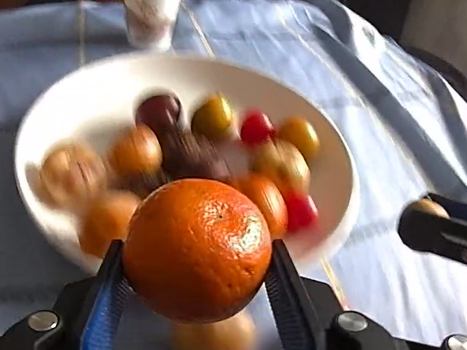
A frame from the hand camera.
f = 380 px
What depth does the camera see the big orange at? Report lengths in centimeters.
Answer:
9.3
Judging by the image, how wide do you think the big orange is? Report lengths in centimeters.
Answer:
3.9
